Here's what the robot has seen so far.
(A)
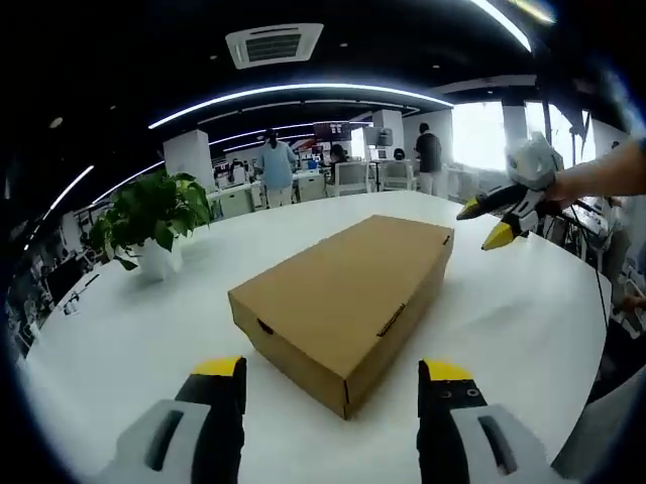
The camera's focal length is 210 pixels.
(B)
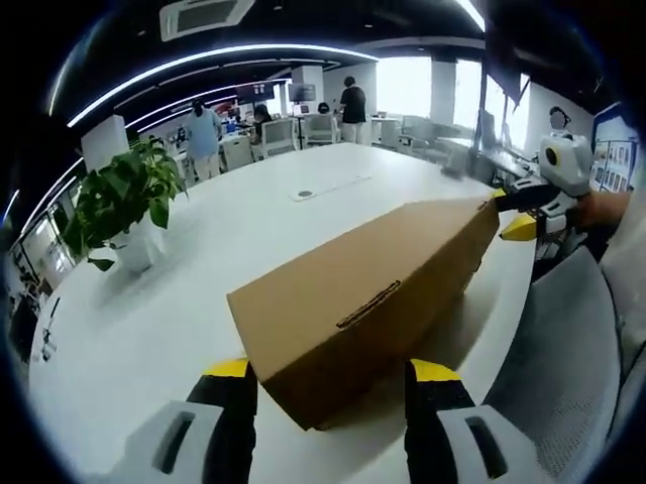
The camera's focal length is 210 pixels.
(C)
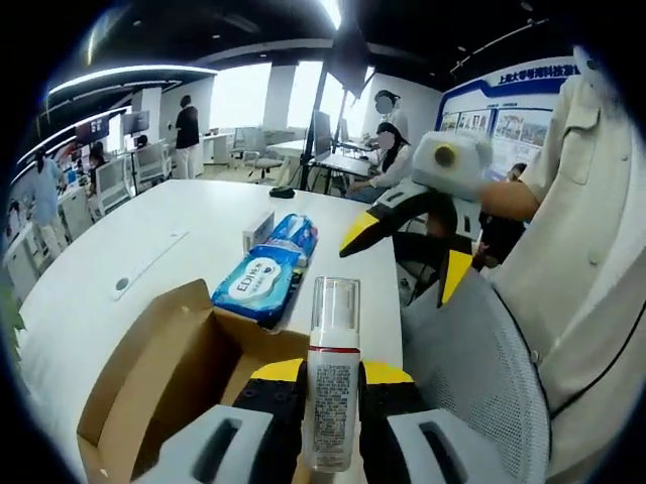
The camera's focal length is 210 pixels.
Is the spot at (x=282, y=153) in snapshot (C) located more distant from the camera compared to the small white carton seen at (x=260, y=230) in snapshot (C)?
Yep.
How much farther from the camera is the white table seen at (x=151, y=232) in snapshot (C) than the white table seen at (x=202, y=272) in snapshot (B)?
10.4 cm.
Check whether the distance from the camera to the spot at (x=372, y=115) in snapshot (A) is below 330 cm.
Nope.
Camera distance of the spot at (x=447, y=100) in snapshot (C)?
Roughly 260.4 cm.
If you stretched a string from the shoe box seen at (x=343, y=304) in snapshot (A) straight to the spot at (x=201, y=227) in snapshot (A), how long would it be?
Roughly 100.5 cm.
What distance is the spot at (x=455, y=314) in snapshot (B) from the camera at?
Roughly 27.2 cm.
